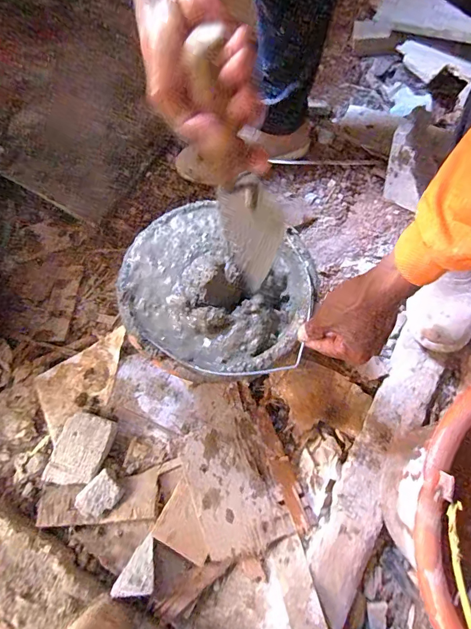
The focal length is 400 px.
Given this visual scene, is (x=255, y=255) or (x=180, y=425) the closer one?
(x=255, y=255)

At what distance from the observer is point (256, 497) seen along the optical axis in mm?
554

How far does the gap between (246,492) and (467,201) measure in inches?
17.83

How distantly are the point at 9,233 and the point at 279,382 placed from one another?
0.561 meters

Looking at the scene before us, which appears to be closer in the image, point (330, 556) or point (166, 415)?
point (330, 556)

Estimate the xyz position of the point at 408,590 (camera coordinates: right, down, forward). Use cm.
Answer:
(22.7, 36.1, 52.6)

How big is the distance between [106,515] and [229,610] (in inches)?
7.99

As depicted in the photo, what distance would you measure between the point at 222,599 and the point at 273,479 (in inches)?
6.26

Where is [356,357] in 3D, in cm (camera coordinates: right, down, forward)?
(12.2, 4.3, 40.4)

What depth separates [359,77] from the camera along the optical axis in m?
0.847

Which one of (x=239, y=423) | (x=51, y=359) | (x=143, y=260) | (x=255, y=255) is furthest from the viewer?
(x=51, y=359)

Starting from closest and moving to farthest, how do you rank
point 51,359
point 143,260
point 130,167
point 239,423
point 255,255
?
1. point 255,255
2. point 143,260
3. point 239,423
4. point 51,359
5. point 130,167

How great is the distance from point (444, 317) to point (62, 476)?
59.7cm

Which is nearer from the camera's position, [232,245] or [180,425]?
[232,245]

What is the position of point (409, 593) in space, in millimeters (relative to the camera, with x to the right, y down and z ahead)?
(227, 364, 524)

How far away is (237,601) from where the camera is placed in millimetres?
510

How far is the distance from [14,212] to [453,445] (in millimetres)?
788

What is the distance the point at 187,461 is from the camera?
57.3 cm

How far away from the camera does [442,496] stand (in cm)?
34.8

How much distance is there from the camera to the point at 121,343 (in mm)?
652

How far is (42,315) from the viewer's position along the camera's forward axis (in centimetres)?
69.5

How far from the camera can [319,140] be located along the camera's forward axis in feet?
2.545

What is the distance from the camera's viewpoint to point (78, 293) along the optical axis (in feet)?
2.323
